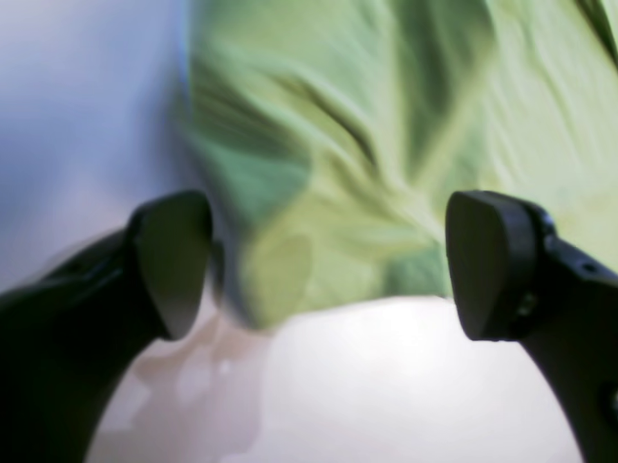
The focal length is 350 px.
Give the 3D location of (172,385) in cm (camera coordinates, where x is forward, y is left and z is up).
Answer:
(16.0, 6.1, -6.9)

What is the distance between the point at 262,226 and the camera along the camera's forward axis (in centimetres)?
16.8

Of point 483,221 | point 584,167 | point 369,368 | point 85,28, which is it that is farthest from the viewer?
point 584,167

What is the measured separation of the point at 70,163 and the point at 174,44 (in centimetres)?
6.5

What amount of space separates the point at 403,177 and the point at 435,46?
8.5cm

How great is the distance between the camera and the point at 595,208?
28.4cm

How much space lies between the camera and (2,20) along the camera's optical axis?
13.4 centimetres

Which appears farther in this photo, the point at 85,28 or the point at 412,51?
the point at 412,51

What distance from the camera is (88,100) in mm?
145

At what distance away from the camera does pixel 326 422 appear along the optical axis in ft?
0.617

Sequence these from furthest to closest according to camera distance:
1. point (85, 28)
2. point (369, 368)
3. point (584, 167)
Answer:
1. point (584, 167)
2. point (369, 368)
3. point (85, 28)

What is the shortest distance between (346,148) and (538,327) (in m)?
0.133

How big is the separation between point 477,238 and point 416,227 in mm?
127

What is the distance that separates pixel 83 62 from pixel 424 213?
0.179 metres

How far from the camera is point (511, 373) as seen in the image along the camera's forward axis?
0.791 feet

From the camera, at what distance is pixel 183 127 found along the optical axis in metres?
0.157

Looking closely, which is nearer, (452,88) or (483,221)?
(483,221)

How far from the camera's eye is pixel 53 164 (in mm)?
142

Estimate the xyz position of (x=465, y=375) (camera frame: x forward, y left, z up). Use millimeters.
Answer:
(226, -105, -97)

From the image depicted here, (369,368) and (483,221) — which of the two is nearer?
(483,221)

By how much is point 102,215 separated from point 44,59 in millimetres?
62

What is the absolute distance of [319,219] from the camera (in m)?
0.181

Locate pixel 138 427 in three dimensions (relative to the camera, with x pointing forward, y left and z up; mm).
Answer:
(155, 74, -85)
